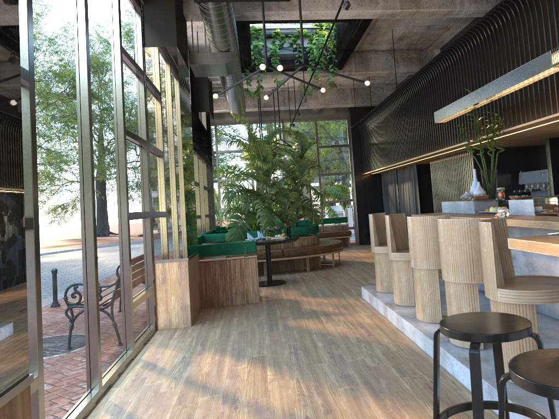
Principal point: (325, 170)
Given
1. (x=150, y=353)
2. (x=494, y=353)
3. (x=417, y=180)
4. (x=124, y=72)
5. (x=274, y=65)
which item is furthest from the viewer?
(x=417, y=180)

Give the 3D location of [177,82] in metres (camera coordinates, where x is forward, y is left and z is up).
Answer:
(5.73, 1.75, 1.05)

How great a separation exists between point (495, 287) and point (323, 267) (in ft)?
23.2

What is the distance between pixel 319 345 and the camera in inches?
175

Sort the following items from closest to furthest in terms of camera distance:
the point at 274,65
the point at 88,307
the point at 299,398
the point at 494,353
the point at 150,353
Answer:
the point at 494,353
the point at 299,398
the point at 88,307
the point at 150,353
the point at 274,65

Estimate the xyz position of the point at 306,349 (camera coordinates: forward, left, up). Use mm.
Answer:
(4365, 171, -1610)

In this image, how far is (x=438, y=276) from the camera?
14.4 feet

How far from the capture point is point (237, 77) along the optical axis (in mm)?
8344

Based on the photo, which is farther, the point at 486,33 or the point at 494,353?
the point at 486,33

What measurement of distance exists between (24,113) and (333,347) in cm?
309

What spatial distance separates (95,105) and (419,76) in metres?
6.17

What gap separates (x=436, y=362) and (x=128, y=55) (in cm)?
419

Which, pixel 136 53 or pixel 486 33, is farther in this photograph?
pixel 486 33

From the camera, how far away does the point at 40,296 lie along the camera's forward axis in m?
2.67

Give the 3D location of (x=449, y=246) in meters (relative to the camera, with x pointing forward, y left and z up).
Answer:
(3.70, -0.95, -0.58)

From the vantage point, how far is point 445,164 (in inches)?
369

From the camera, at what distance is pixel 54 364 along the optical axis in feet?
9.64

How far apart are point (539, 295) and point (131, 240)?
381 cm

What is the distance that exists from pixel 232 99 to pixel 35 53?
22.5ft

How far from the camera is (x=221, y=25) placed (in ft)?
19.1

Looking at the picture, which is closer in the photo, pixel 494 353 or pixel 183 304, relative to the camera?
pixel 494 353

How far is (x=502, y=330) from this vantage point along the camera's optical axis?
2108mm

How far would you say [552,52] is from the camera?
4.11 m
